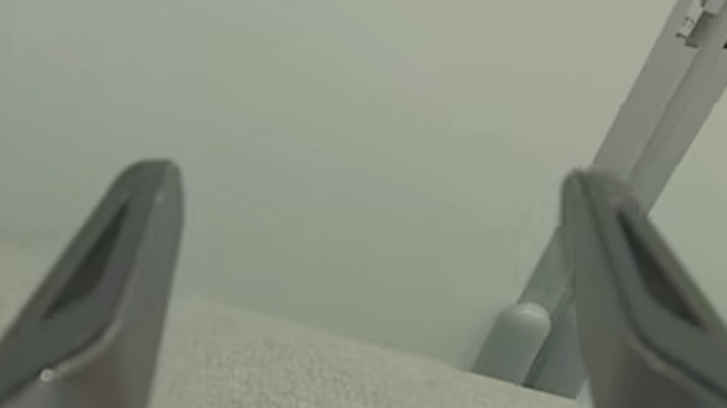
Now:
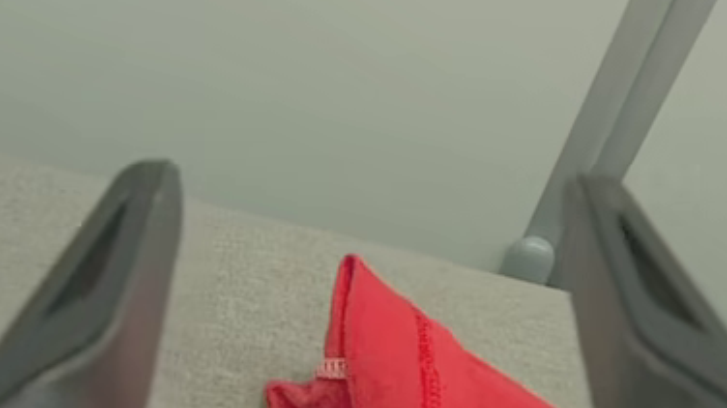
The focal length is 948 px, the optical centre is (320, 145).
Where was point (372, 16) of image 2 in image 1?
[365, 59]
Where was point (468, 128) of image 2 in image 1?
[465, 184]
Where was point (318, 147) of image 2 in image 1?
[299, 197]
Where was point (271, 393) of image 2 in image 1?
out of view
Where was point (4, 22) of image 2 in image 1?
out of view
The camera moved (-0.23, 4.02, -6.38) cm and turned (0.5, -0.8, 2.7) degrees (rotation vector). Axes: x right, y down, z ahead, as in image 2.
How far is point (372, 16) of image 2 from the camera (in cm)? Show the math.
Same point in image 1: (365, 59)
Lens distortion: small
Without the rotation = (365, 59) rotated by (-0.5, 0.8, -2.7) degrees = (374, 65)
Shift in y = 65 - 16 = 49 px
Pixels from centre = 65 - 145 = -80 px
Depth = (focal length * move down - pixels from centre * move ahead) / shift = (948 * 4.02 - (-80) * (-6.38)) / 49 = (3810.96 - 510.4) / 49 = 3300.56 / 49 = 67.4 cm
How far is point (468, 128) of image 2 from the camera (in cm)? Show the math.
Same point in image 1: (465, 184)
Lens distortion: small
Without the rotation = (465, 184) rotated by (-0.5, 0.8, -2.7) degrees = (481, 185)
Shift in y = 185 - 128 = 57 px
Pixels from centre = 185 - 145 = 40 px
Depth = (focal length * move down - pixels from centre * move ahead) / shift = (948 * 4.02 - 40 * (-6.38)) / 57 = (3810.96 - (-255.2)) / 57 = 4066.16 / 57 = 71.3 cm
